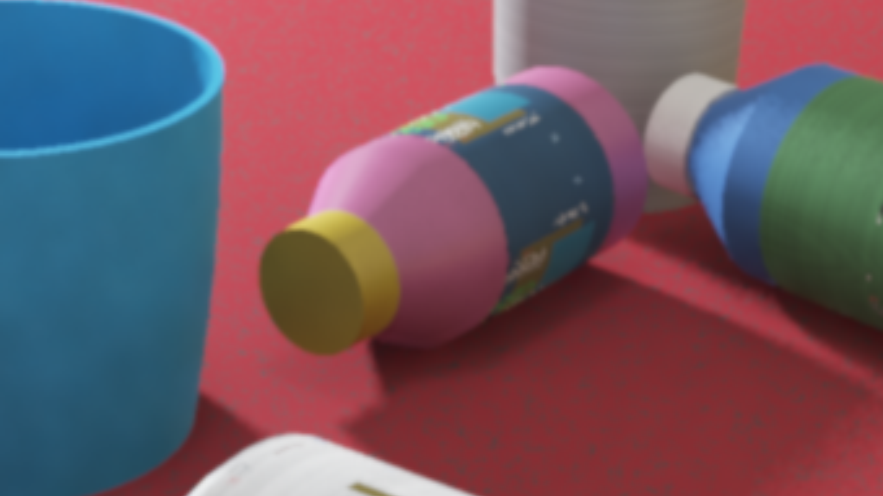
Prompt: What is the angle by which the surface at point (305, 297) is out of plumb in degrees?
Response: 0°.

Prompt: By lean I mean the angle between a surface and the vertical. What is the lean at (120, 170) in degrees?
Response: 0°.

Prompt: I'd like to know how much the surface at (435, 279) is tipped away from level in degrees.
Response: 86°.

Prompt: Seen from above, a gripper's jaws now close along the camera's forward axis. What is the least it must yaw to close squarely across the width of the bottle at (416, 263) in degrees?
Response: 54°.

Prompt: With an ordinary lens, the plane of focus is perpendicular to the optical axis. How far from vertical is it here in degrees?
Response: 24°.

